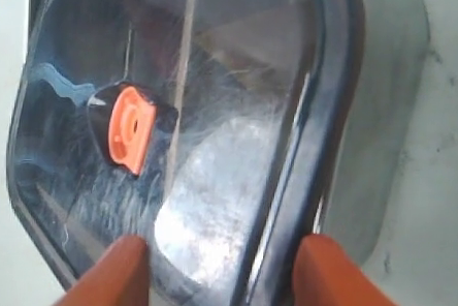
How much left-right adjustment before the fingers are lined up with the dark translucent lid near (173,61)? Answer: Best guess: 1.7cm to the left.
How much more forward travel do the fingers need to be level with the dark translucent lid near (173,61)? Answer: I'd say 6.5cm.
